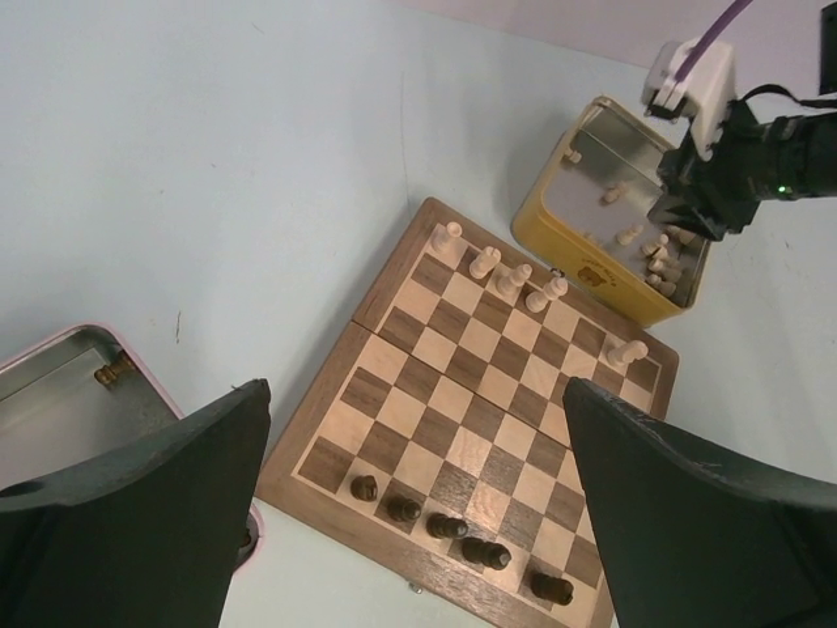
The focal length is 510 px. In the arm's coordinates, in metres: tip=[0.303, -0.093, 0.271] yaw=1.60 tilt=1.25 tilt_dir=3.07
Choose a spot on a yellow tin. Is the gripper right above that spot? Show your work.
Yellow tin: at (576, 268)
Spot straight below the gripper: (320, 454)
Gap right in the picture ≈ 0.231 m
Gap up in the picture ≈ 0.177 m
Picture right, in the arm's axes = (cos(yaw), sin(yaw)) = (cos(1.60), sin(1.60)) = (-0.029, 1.000)
Picture up, in the arm's axes = (-sin(yaw), cos(yaw)) = (-1.000, -0.029)
Move = gap right × picture right + gap up × picture up = 0.231 × (-0.029, 1.000) + 0.177 × (-1.000, -0.029) = (-0.184, 0.226) m
New position = tip + move = (0.303, -0.093) + (-0.184, 0.226) = (0.119, 0.133) m
Distance to move = √((-0.184)² + 0.226²) = 0.291 m
Lined up (within 0.02 m)? 0.291 ≥ 0.02, so no
